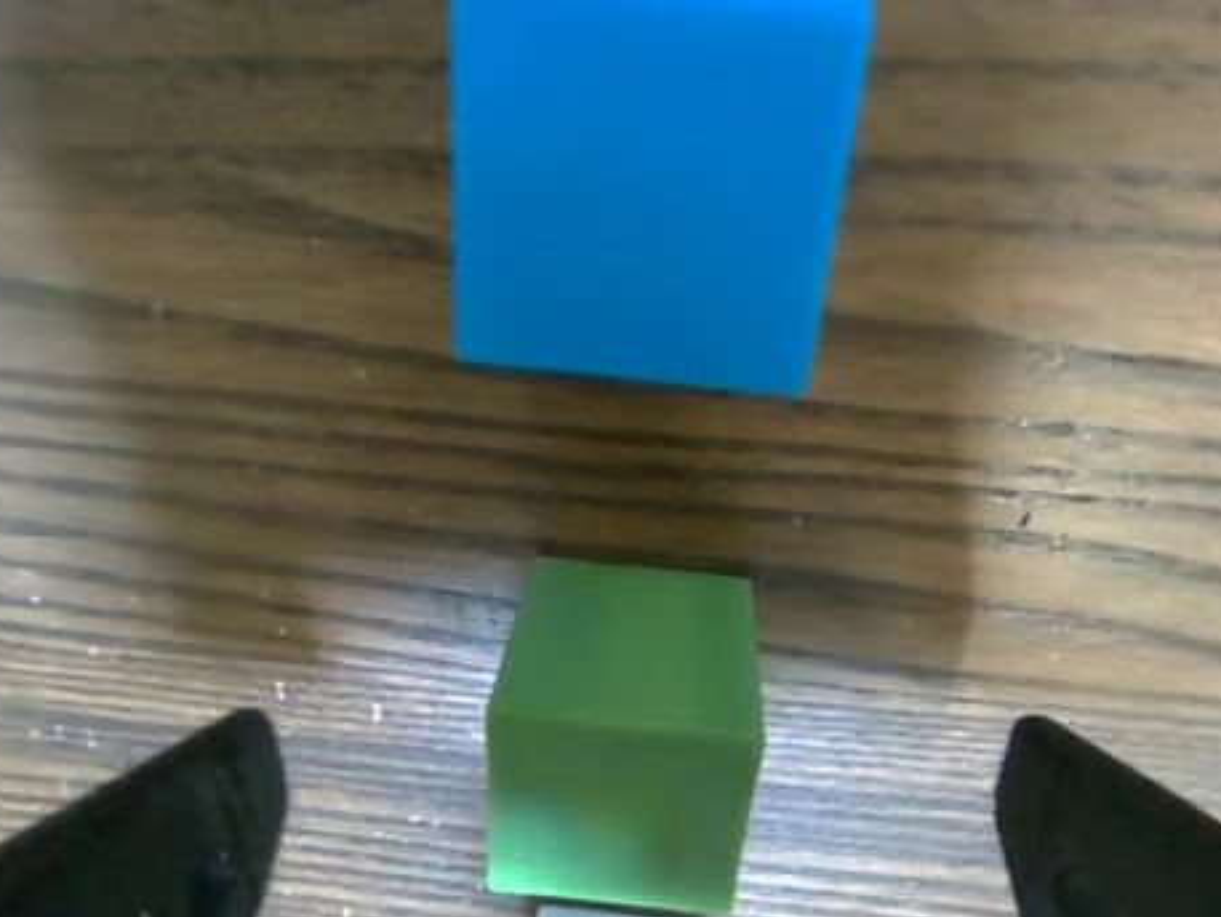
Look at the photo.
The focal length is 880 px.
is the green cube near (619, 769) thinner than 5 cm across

Yes

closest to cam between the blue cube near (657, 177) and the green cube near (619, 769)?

The blue cube is the nearer one.

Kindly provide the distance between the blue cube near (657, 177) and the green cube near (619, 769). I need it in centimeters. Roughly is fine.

It comes to 5 cm.

